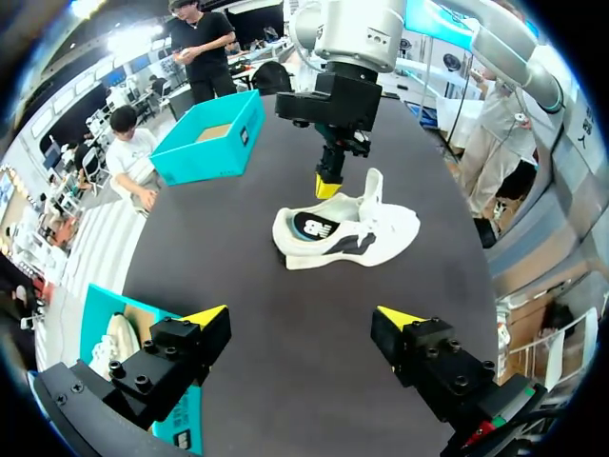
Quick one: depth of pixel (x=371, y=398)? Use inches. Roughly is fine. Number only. 10
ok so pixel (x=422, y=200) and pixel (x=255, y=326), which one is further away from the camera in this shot pixel (x=422, y=200)
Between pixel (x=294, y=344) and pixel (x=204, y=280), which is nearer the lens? pixel (x=294, y=344)
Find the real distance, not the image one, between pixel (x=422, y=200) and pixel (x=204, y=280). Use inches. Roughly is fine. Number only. 22
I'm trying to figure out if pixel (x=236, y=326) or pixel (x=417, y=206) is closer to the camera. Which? pixel (x=236, y=326)
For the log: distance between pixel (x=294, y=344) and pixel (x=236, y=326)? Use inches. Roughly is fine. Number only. 5
